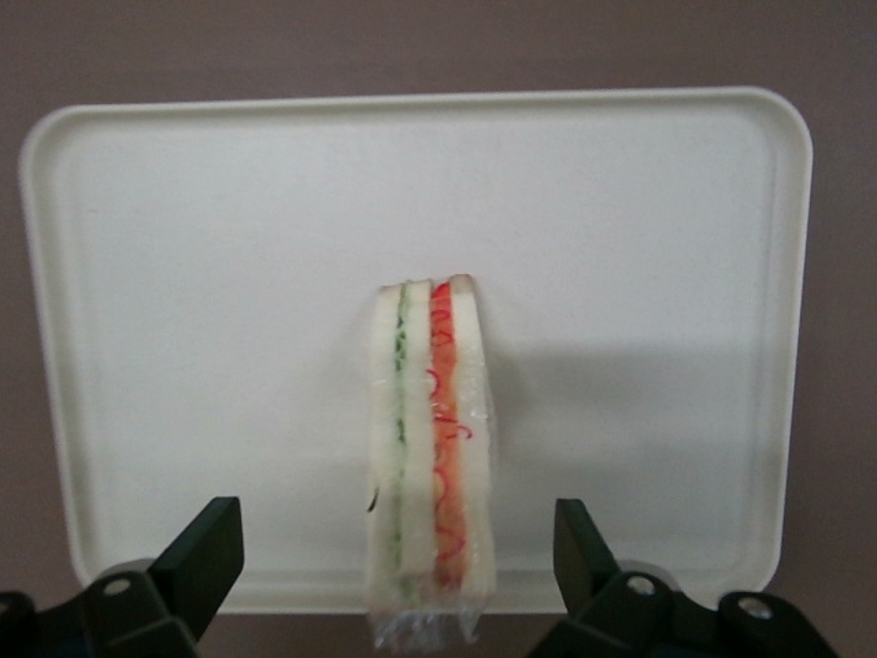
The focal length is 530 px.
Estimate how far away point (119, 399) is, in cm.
28.1
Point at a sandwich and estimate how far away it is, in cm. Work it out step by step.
Position in the image: (429, 453)
Endpoints: (368, 464), (489, 461)
Apparent span = √((489 - 368)² + (464 - 461)²) = 121 px
True span ≈ 4.9 cm
Depth = focal length × true span / apparent span = 530 × 4.9 / 121 = 21.5 cm
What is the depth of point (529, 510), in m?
0.284
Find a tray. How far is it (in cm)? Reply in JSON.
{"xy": [658, 247], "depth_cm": 26.3}
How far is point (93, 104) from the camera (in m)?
0.261
